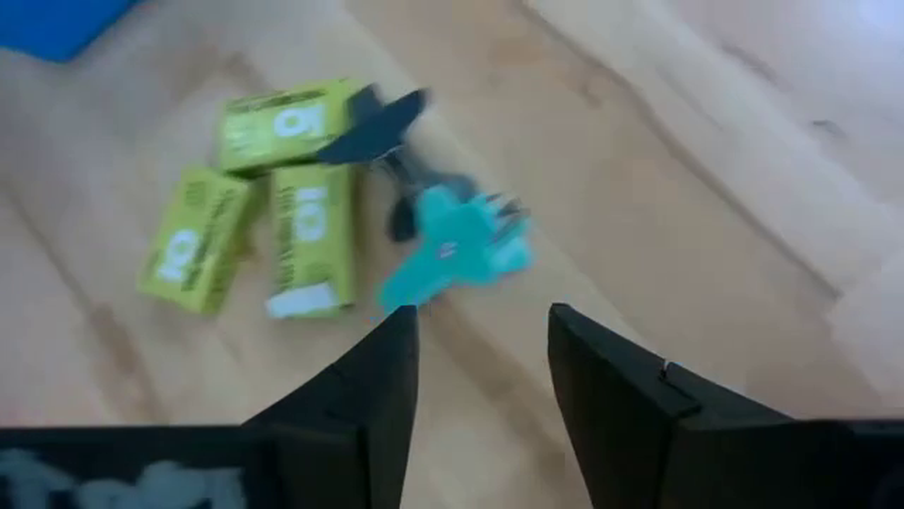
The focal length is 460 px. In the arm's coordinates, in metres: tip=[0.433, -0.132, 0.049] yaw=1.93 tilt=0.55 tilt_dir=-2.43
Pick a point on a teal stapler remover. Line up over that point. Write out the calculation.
Teal stapler remover: pixel (452, 250)
Spot straight below the gripper: (512, 331)
Offset right in the image ≈ -0.015 m
Offset up in the image ≈ 0.023 m
Image right, in the arm's axes = (cos(yaw), sin(yaw)) = (cos(1.93), sin(1.93)) = (-0.352, 0.936)
Image up, in the arm's axes = (-sin(yaw), cos(yaw)) = (-0.936, -0.352)
Move = offset right × image right + offset up × image up = -0.015 × (-0.352, 0.936) + 0.023 × (-0.936, -0.352) = (-0.016, -0.022) m
Goal = tip + move = (0.433, -0.132) + (-0.016, -0.022) = (0.417, -0.154) m
Distance to move = √((-0.016)² + (-0.022)²) = 0.027 m
Lined up to begin with (within 0.02 m)? 0.027 ≥ 0.02, so no
